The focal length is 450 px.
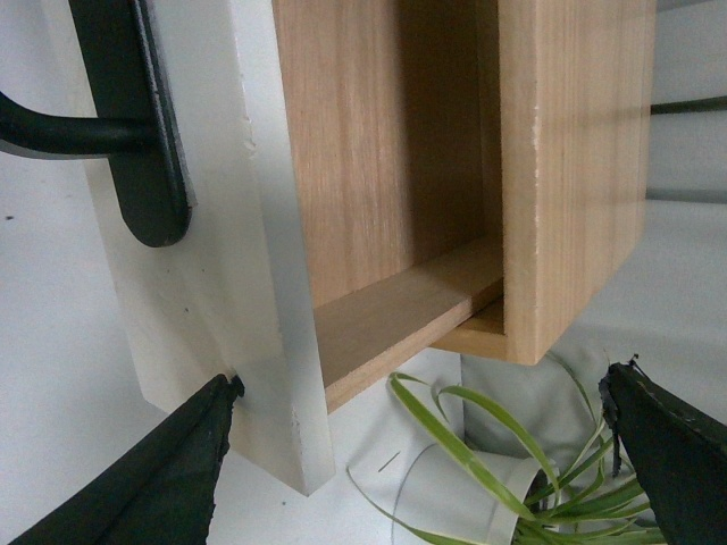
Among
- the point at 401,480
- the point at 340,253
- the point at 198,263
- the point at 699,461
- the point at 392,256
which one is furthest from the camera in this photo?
the point at 401,480

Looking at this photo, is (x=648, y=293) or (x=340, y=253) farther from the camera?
(x=648, y=293)

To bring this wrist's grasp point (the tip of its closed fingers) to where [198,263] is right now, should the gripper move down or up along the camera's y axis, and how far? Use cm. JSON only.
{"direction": "up", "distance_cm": 2.6}

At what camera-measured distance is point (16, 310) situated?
0.212 meters

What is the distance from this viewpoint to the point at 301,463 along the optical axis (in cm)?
9.8

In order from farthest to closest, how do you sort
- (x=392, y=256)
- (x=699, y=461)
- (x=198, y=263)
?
(x=392, y=256)
(x=198, y=263)
(x=699, y=461)

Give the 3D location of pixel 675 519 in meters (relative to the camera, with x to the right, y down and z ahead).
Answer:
(0.056, 0.044, 0.081)

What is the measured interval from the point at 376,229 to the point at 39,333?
0.567ft

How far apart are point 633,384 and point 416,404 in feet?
1.117

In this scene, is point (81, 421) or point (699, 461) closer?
point (699, 461)

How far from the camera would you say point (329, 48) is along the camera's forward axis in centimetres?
18.4

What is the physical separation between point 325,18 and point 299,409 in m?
0.157

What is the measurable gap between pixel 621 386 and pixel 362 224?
133 mm

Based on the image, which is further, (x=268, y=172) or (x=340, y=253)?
(x=340, y=253)

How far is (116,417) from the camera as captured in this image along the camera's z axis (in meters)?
0.252

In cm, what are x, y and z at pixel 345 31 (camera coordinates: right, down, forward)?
(-0.8, -10.4, 19.0)

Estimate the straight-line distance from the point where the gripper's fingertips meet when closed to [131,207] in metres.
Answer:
0.072

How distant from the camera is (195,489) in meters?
0.082

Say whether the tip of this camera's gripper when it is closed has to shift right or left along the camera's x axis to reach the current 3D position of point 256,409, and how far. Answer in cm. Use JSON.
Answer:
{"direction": "left", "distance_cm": 3.2}

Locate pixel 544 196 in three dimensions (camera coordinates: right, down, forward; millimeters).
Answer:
(60, -27, 149)

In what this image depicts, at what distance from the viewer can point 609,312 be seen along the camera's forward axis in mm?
438

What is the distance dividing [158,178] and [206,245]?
0.054 ft

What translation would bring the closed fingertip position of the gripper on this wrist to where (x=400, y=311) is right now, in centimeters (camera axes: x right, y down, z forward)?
(0.6, -1.0, 7.2)

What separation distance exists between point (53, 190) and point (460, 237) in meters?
0.219

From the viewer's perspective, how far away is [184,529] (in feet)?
0.259

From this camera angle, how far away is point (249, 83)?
7.7cm

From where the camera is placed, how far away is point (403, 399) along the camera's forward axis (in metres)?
0.426
